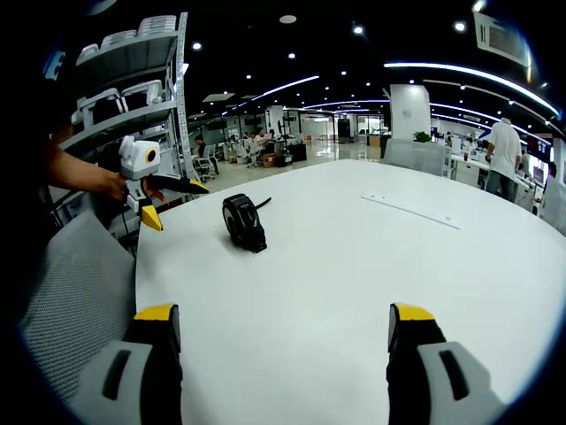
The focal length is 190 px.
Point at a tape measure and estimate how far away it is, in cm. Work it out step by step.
Location: (244, 220)
Opposite edges: (243, 246), (246, 197)
Span in pixels = sqrt((246 - 243)^2 + (246 - 197)^2) = 49 px
True span ≈ 8.5 cm
Distance = focal length * true span / span in pixels = 190 * 8.5 / 49 = 33.0 cm
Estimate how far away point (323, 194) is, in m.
0.544
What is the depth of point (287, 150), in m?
4.820
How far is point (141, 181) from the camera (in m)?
0.266
